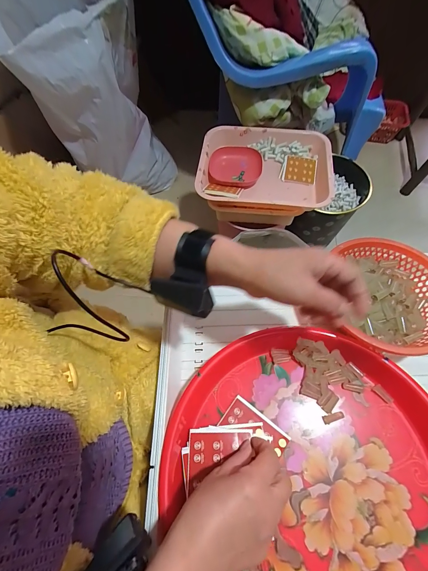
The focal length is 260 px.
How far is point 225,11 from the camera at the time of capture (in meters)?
0.578

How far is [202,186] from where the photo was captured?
0.652 metres

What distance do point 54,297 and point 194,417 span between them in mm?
272

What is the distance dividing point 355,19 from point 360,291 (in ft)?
3.821

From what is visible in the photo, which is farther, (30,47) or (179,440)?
(30,47)

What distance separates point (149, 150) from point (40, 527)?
1103 mm

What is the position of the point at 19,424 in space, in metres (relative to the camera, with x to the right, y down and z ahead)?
(-0.132, 0.094, 0.176)

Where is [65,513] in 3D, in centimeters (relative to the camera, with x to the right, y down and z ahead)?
(-11.2, 17.1, 19.5)

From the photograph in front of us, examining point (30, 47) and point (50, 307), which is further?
point (30, 47)

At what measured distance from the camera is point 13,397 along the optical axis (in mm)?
161

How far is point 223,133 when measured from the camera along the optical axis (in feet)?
2.348

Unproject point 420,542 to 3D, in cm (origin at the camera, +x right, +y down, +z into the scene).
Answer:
(22.0, 27.4, 27.6)

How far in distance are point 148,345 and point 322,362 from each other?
25.0 centimetres

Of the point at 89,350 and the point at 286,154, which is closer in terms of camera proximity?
the point at 89,350

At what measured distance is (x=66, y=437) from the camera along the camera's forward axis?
0.643ft

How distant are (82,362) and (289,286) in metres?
0.250

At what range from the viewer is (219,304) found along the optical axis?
431mm

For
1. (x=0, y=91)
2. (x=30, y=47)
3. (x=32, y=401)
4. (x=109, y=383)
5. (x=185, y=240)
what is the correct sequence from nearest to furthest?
(x=32, y=401) → (x=185, y=240) → (x=109, y=383) → (x=30, y=47) → (x=0, y=91)

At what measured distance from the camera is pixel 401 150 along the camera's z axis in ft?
3.950

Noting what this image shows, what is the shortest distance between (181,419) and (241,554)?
0.144m

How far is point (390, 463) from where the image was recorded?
1.016ft

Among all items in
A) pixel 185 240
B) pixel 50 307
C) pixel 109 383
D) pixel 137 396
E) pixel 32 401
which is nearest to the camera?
pixel 32 401

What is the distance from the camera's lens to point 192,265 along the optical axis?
0.273 m
